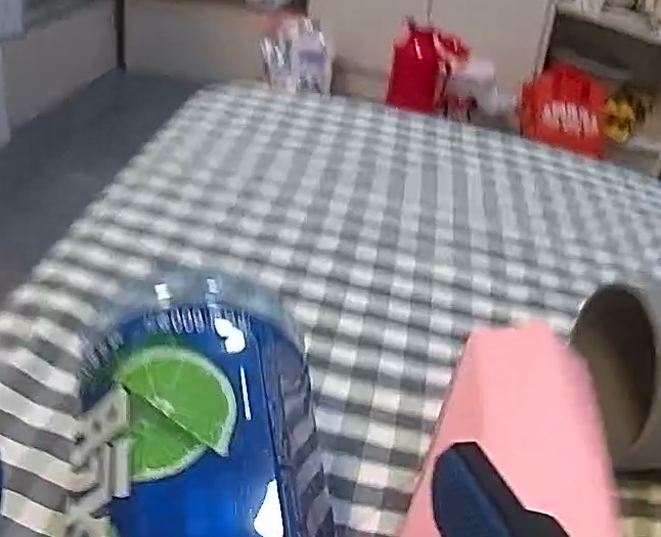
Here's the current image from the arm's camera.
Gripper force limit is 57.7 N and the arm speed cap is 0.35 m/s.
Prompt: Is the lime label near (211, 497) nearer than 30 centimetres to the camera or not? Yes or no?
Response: Yes.

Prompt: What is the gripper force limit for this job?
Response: 57.7 N

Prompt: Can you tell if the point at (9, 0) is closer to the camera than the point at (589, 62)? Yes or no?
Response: Yes.

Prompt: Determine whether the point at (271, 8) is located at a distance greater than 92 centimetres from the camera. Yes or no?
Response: Yes.

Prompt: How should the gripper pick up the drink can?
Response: Grip it gently around its sides and keep it upright, so it isn't dented or spilled.

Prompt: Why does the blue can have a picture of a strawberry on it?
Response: The picture on the blue can is of a cut green lime, not a strawberry.

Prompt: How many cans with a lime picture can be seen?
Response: Just one.

